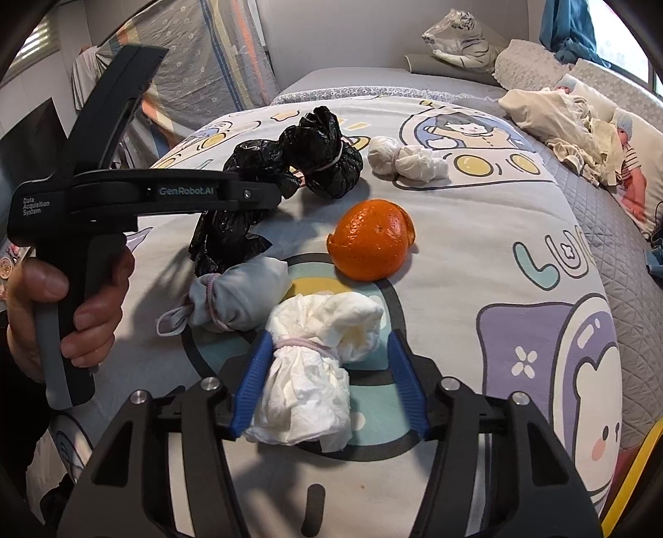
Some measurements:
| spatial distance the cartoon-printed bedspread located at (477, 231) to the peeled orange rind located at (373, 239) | 9.1 centimetres. |
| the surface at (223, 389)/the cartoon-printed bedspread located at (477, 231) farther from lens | The cartoon-printed bedspread located at (477, 231). |
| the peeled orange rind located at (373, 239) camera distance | 15.3 centimetres. |
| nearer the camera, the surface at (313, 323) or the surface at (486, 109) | The surface at (313, 323). |
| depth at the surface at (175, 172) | 9.0 centimetres. |
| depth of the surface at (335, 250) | 16.1 centimetres. |
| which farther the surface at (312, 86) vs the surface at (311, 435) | The surface at (312, 86). |
